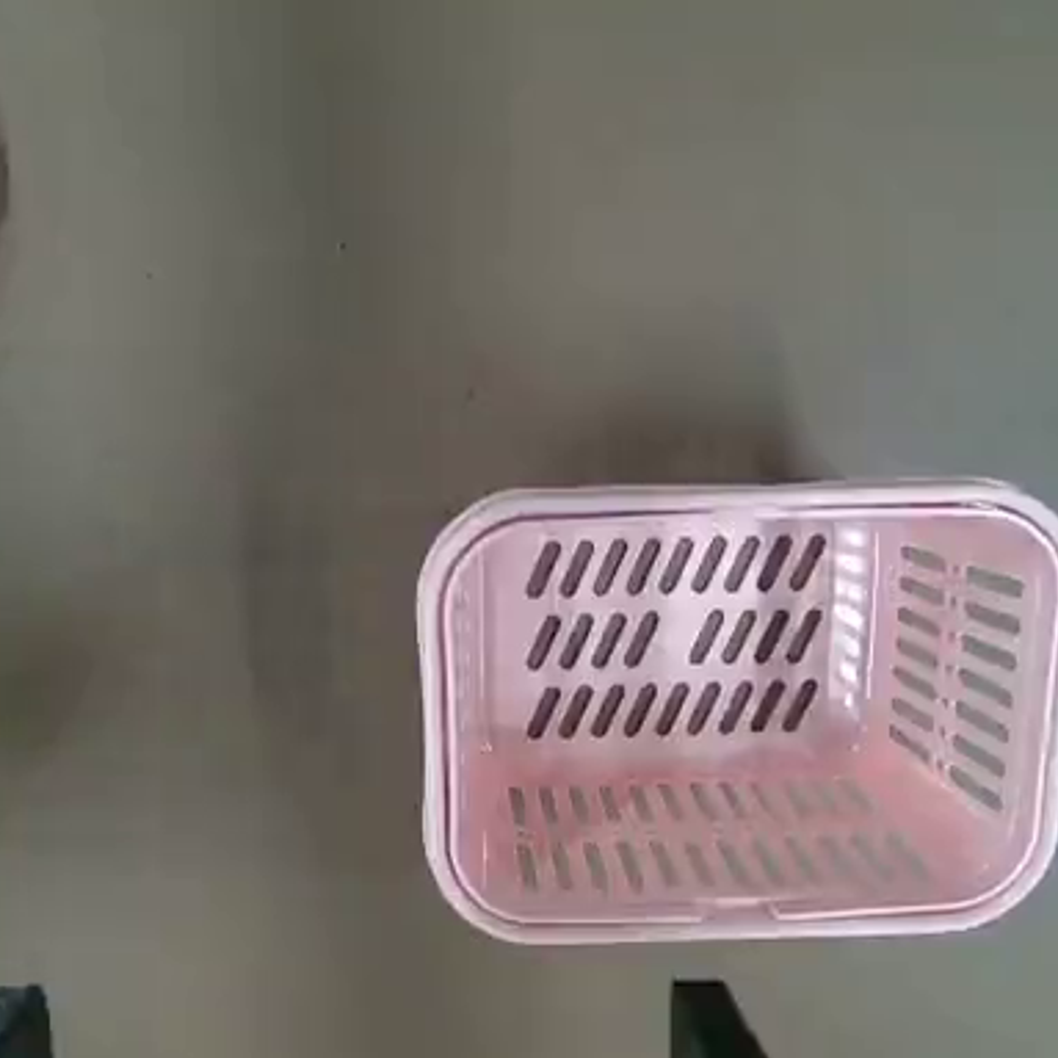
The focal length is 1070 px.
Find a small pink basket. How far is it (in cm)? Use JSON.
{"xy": [766, 708], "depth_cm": 60.6}
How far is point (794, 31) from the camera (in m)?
0.528
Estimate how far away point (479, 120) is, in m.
0.540
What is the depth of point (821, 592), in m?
0.591
